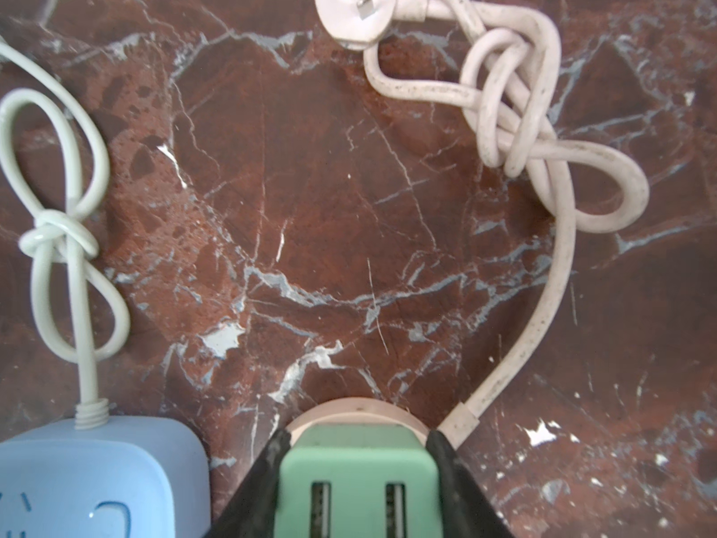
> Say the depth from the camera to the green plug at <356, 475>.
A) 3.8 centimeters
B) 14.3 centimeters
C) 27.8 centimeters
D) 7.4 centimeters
D
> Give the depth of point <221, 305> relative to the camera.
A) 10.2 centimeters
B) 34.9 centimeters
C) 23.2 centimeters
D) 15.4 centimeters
D
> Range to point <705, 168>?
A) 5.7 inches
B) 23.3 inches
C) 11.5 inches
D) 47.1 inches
A
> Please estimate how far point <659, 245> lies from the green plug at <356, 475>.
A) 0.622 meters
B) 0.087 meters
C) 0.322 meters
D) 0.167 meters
D
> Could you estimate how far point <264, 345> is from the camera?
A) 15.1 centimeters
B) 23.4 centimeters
A
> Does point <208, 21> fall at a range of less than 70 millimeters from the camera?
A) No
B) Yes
A
